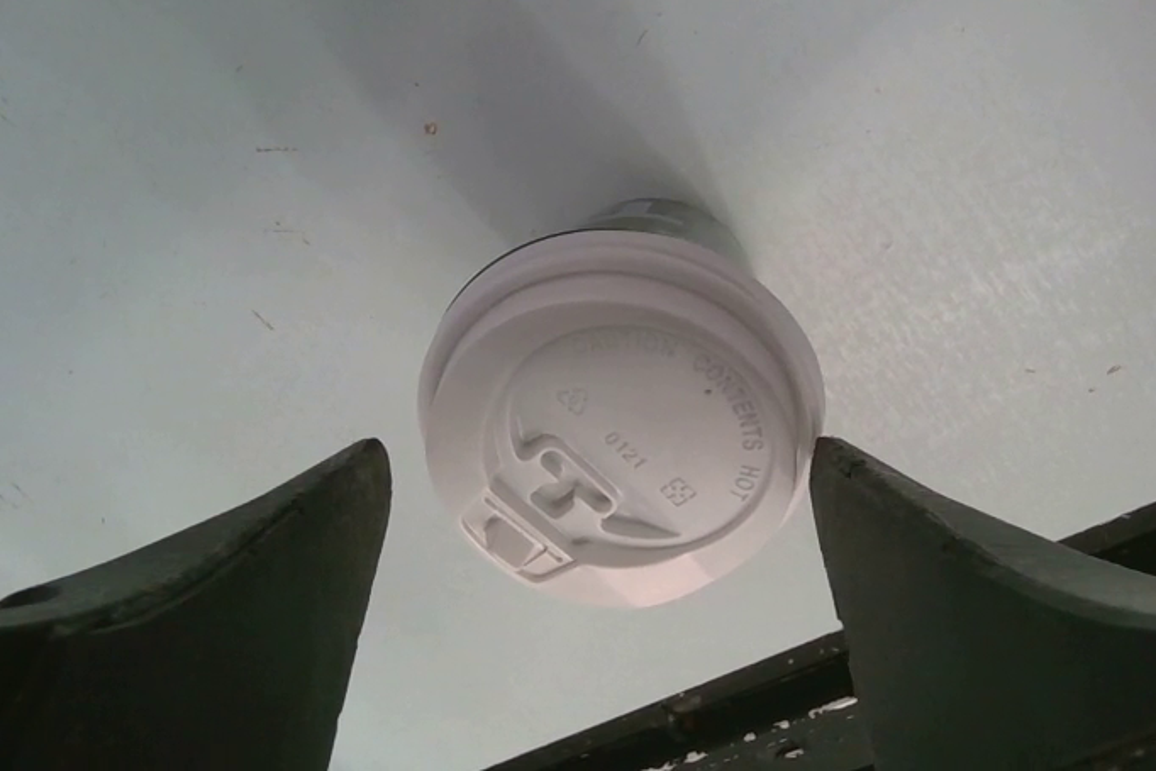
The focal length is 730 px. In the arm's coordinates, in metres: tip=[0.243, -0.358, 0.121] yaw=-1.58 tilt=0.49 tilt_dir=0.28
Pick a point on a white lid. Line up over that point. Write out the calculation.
White lid: pixel (621, 385)
Going straight down, the gripper lands at: (602, 443)
Offset right in the picture ≈ 0.005 m
Offset up in the picture ≈ 0.014 m
Picture right, in the arm's axes = (cos(yaw), sin(yaw)) = (cos(-1.58), sin(-1.58)) = (-0.009, -1.000)
Picture up, in the arm's axes = (-sin(yaw), cos(yaw)) = (1.000, -0.009)
Move = offset right × picture right + offset up × picture up = 0.005 × (-0.009, -1.000) + 0.014 × (1.000, -0.009) = (0.014, -0.005) m
New position = tip + move = (0.243, -0.358) + (0.014, -0.005) = (0.257, -0.363) m
Distance to move = √(0.014² + (-0.005)²) = 0.015 m
Lined up already (within 0.02 m)? 0.015 < 0.02, so yes
